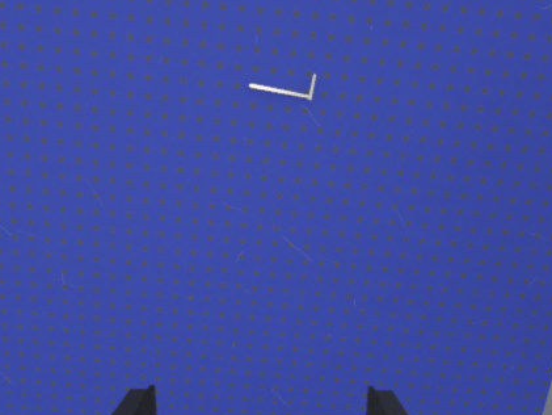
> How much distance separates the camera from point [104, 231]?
The range from the camera to point [104, 231] is 343 mm.
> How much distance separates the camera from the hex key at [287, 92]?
The range from the camera to the hex key at [287, 92] is 319 mm.
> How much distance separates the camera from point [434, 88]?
The range from the camera to point [434, 88] is 324 mm.
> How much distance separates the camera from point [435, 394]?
The range from the camera to point [435, 394] is 375 mm.
